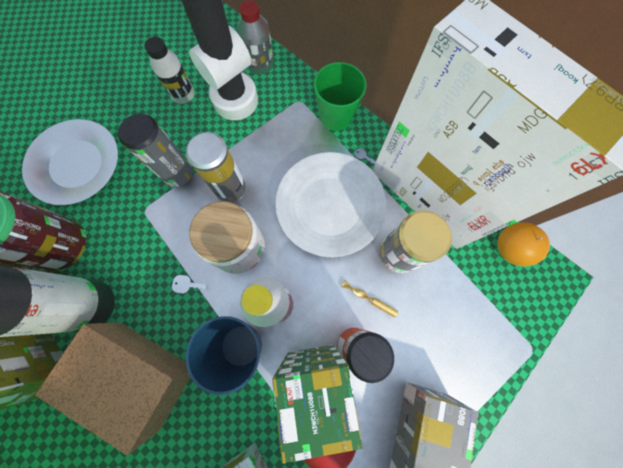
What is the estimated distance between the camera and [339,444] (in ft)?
0.87

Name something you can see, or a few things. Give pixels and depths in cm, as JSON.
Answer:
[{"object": "plate", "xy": [69, 161], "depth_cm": 54.2}, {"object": "jar", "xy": [227, 237], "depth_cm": 40.1}, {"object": "bottle", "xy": [262, 302], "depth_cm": 31.5}, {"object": "can", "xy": [366, 354], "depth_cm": 34.3}]

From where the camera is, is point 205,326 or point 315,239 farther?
point 315,239

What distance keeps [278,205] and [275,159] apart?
0.313ft

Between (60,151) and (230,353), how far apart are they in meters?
0.46

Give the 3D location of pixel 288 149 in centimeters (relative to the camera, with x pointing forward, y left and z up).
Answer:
(55.3, 4.1, 14.9)

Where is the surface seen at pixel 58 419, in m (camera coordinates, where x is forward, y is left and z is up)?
(0.447, 0.361, -0.265)

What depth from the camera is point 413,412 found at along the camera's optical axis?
0.41 meters

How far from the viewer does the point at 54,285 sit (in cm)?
37.8

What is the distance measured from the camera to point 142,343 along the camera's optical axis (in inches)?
17.45

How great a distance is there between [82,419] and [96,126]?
1.493 feet

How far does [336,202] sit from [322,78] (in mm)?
202

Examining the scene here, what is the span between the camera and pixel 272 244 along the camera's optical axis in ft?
1.67

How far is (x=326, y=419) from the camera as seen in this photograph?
27.0 cm

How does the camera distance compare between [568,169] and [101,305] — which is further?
[101,305]

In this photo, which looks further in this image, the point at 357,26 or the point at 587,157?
the point at 357,26

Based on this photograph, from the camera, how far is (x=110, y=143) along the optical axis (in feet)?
1.77

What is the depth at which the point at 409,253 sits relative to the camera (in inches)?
15.21
